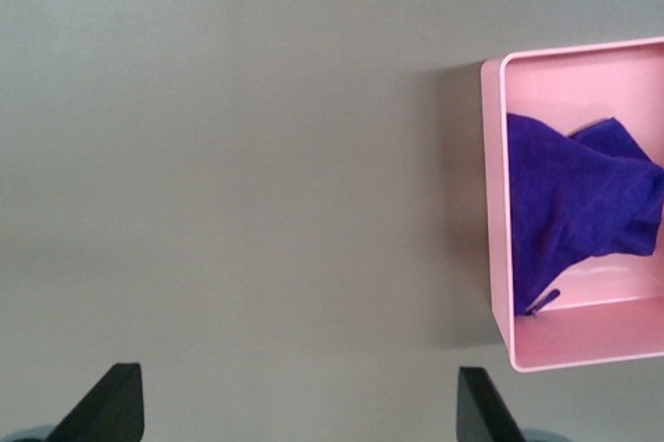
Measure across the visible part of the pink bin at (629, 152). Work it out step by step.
Actual size ≈ 33.1 cm
Opposite edges: (625, 42), (639, 356)
Apparent size = √((639 - 625)² + (356 - 42)²) = 314 px
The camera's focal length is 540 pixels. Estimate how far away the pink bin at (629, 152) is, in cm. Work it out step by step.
Distance from the camera = focal length × actual size / apparent size = 540 × 33.1 / 314 = 56.9 cm
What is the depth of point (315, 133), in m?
0.58
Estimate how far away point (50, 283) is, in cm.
62.1
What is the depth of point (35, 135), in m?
0.58
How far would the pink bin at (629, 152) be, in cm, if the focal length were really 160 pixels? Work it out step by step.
Distance from the camera = focal length × actual size / apparent size = 160 × 33.1 / 314 = 16.9 cm
